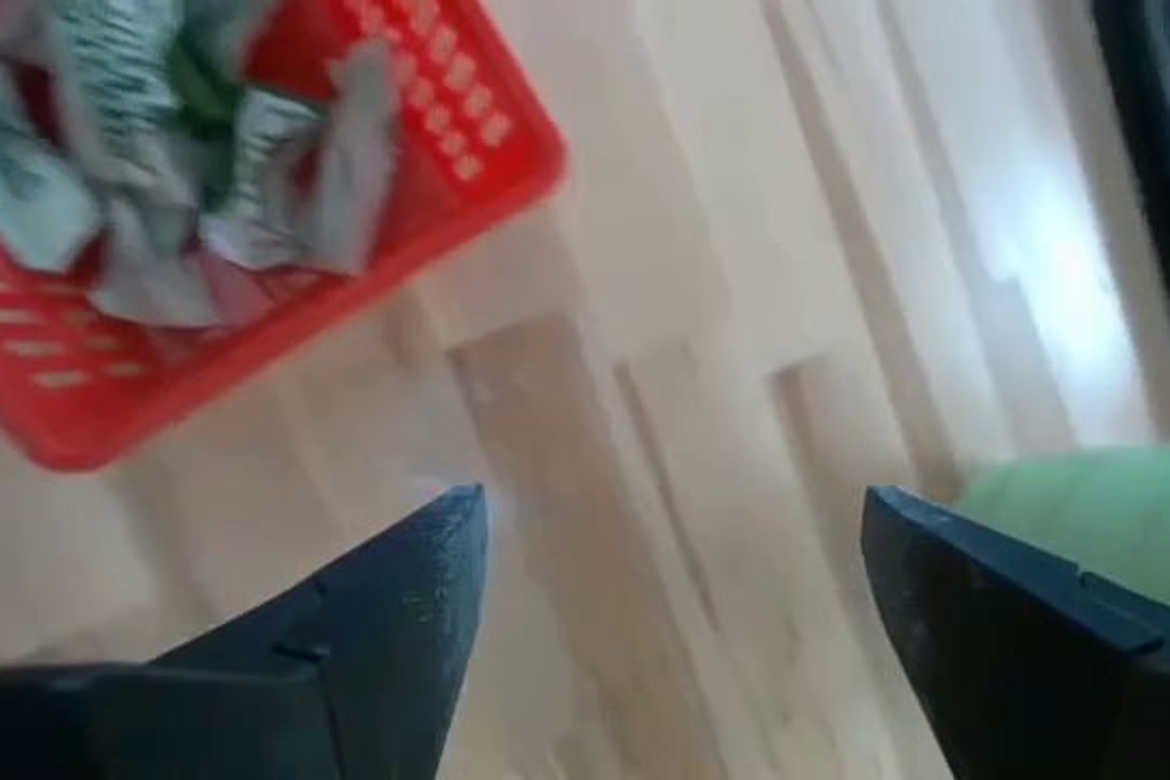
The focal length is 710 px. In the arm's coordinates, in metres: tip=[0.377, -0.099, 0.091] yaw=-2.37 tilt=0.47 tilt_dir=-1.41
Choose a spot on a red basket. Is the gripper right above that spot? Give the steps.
Red basket: at (83, 380)
Where the gripper would land: (555, 464)
Offset right in the picture ≈ -0.104 m
Offset up in the picture ≈ 0.022 m
Picture right, in the arm's axes = (cos(yaw), sin(yaw)) = (cos(-2.37), sin(-2.37)) = (-0.717, -0.697)
Picture up, in the arm's axes = (-sin(yaw), cos(yaw)) = (0.697, -0.717)
Move = offset right * picture right + offset up * picture up = -0.104 * (-0.717, -0.697) + 0.022 * (0.697, -0.717) = (0.090, 0.057) m
Target = tip + move = (0.377, -0.099) + (0.090, 0.057) = (0.467, -0.042) m
Distance to move = sqrt(0.090^2 + 0.057^2) = 0.107 m
Lined up (within 0.02 m)? 0.107 >= 0.02, so no
